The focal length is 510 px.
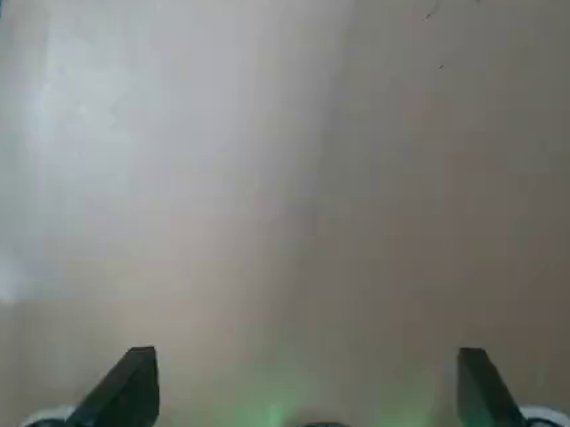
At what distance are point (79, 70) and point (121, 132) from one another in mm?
82

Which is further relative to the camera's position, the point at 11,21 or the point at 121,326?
the point at 121,326

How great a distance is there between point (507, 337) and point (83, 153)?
56.3 centimetres

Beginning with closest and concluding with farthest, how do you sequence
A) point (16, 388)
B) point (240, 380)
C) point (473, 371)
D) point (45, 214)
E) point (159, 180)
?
point (473, 371) < point (159, 180) < point (45, 214) < point (240, 380) < point (16, 388)

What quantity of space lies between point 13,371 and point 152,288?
0.821 ft

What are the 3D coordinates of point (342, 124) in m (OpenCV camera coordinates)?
(0.065, -0.100, 0.563)

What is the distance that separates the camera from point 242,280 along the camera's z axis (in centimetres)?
65.3

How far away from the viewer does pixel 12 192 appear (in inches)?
25.96

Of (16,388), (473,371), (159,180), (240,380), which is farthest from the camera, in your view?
(16,388)

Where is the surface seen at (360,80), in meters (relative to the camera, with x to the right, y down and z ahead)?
(0.082, -0.145, 0.543)

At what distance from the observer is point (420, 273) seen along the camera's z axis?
0.61 m

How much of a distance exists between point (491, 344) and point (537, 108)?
301mm

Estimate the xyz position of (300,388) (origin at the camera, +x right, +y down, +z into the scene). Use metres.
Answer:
(0.023, 0.232, 0.697)

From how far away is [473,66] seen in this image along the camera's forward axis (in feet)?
1.70

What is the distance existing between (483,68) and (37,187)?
21.34 inches

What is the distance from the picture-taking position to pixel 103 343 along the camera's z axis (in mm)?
720

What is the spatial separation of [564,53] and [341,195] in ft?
0.94

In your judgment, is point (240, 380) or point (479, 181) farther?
point (240, 380)

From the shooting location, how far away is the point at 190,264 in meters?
0.66

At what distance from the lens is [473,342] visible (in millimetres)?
633

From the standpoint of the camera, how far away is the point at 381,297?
631mm

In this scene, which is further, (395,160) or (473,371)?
(395,160)

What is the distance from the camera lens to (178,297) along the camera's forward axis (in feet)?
2.22
